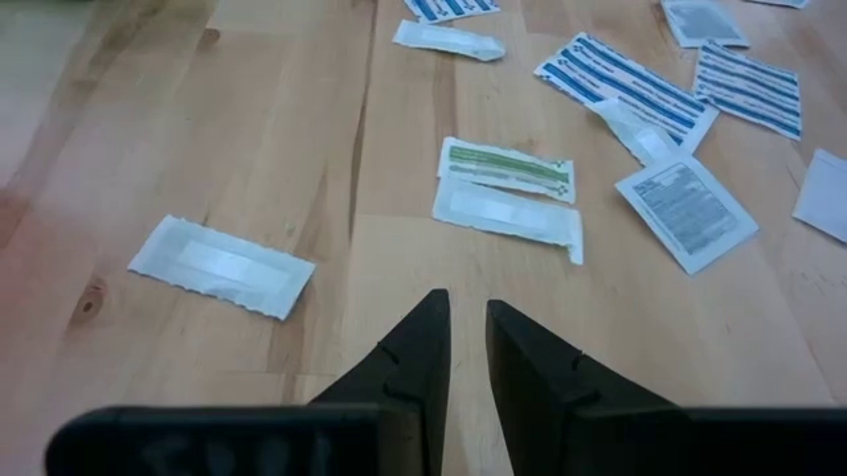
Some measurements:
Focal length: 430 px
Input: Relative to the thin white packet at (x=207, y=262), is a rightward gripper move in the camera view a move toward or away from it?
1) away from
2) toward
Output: 1) away from
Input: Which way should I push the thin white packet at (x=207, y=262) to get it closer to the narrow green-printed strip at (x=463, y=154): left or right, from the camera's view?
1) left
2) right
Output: 2) right
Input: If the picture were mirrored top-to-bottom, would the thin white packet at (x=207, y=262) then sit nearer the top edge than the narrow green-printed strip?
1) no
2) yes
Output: 2) yes
